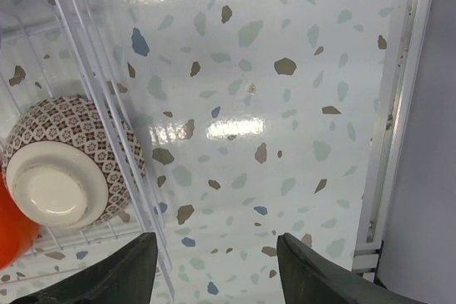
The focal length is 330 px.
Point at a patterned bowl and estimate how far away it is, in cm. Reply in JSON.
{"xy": [63, 175], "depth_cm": 23.1}
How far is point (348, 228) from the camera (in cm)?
36.4
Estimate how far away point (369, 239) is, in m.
0.398
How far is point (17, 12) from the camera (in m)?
0.254
